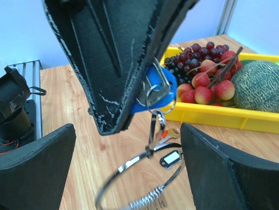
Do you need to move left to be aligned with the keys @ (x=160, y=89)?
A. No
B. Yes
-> A
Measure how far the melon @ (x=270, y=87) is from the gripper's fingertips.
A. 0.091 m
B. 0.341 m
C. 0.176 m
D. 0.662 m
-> B
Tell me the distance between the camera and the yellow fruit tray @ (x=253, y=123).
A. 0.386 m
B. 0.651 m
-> A
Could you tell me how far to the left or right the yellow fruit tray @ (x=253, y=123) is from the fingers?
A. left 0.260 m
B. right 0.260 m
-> B
